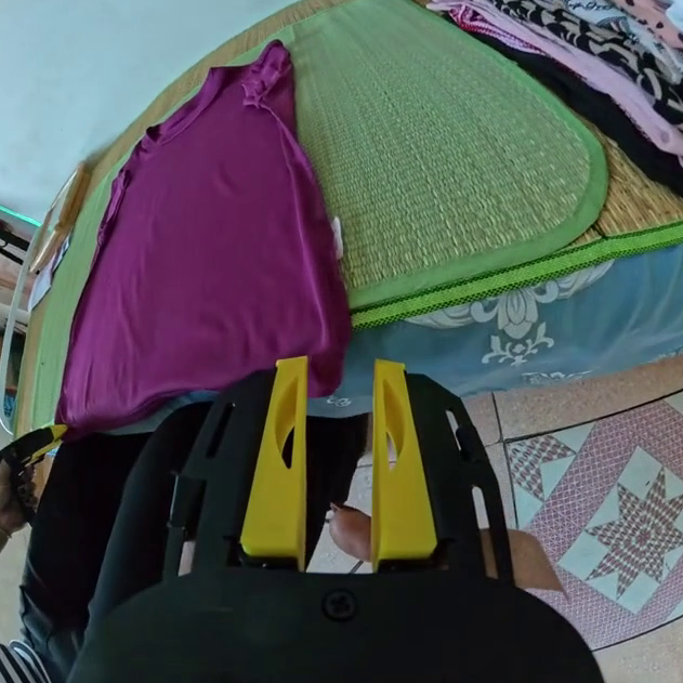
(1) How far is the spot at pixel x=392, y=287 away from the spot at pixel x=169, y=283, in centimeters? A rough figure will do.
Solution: 35 centimeters
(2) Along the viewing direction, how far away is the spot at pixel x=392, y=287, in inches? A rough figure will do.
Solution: 10 inches
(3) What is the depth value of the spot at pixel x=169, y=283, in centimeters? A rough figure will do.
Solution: 42 centimeters
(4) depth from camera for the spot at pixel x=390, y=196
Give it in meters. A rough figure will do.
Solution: 0.29 meters
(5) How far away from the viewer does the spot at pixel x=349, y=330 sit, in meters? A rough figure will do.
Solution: 0.26 meters
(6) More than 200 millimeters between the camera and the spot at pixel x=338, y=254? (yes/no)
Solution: yes
